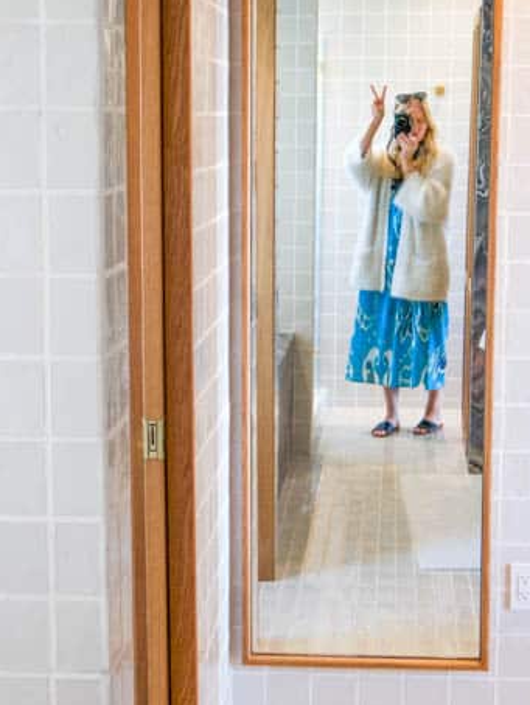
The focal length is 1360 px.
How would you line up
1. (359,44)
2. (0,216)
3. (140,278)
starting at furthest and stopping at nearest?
(359,44) → (140,278) → (0,216)

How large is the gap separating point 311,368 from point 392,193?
471mm

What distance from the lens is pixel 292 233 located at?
3.26 metres

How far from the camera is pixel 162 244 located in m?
2.67

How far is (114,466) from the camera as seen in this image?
192 cm

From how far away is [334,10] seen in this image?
3143 millimetres

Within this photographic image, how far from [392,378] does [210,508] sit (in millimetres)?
569

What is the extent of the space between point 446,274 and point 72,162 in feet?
5.25

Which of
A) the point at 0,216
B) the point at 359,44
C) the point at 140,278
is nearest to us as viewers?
the point at 0,216

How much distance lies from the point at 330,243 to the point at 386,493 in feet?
2.09

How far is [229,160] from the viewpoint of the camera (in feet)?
10.6

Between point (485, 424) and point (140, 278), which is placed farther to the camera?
point (485, 424)

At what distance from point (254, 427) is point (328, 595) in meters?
0.47

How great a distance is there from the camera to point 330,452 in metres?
3.37

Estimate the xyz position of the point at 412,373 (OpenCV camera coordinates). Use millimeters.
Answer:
(358, 51, 3289)

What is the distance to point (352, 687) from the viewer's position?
3.42 metres

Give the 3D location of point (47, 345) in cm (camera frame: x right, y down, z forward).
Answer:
(-29, -1, 185)

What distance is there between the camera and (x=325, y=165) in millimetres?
3230

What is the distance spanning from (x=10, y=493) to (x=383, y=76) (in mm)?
1656

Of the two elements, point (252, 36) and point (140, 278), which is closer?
point (140, 278)

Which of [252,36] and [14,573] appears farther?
[252,36]

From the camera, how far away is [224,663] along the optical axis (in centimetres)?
333

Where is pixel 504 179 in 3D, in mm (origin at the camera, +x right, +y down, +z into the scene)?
(561, -406, 3163)
